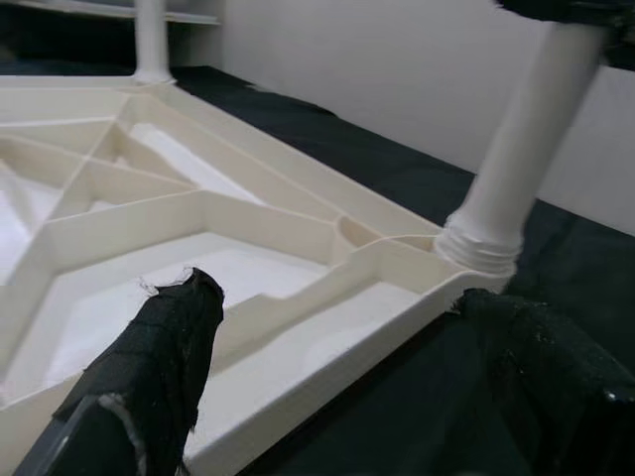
(1) How much distance separates the camera from the spot at pixel 601,49? Answer in millimeters.
Solution: 179
(2) What is the distance between the camera and the spot at pixel 227,458? Answer in millimeters.
Solution: 127
(3) Quick sanity check: the spot at pixel 182,340 more than 120 mm out from the camera? Return a boolean.
Solution: False
(4) How far from the spot at pixel 276,253 is the spot at pixel 76,350? Answer in millimeters.
Solution: 126
(5) The spot at pixel 601,49 is how far from the spot at pixel 261,250? Answer in millimeters.
Solution: 210
(6) Is the spot at pixel 76,350 further back in the scene than the spot at pixel 276,253? Return a boolean.
Solution: False
